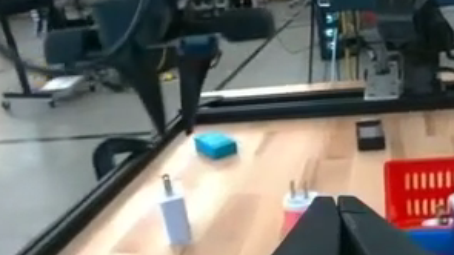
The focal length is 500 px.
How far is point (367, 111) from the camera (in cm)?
72.7
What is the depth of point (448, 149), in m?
0.58
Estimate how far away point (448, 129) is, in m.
0.64
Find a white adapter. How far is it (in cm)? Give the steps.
Pixel: (171, 203)
Edges: (166, 175), (181, 244)
Size in pixels = sqrt((181 - 166)^2 + (244 - 175)^2) = 71 px
Physical size ≈ 6.8 cm
Distance from the camera = focal length * physical size / size in pixels = 500 * 6.8 / 71 = 47.9 cm
